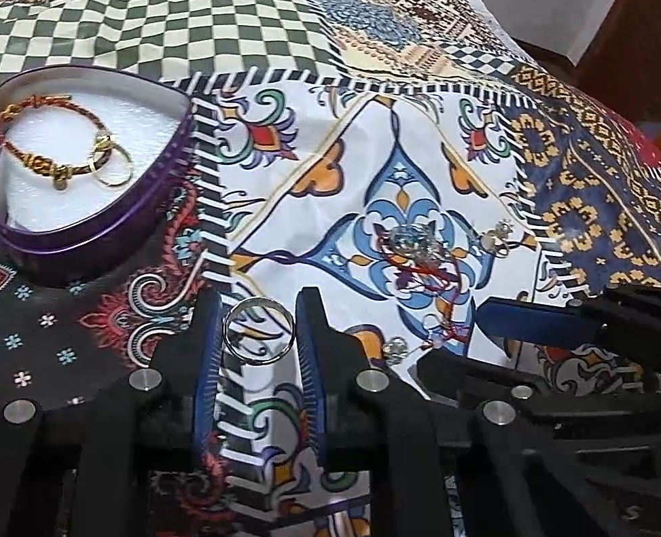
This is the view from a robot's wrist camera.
Question: Depth to the spot at (409, 243), please.
Answer: around 20.8 centimetres

Question: Tell me the distance between the camera and the spot at (426, 120).
Answer: around 22.1 centimetres

Question: What's the z-distance of the spot at (66, 400) from the camera?
Answer: around 11.4 centimetres

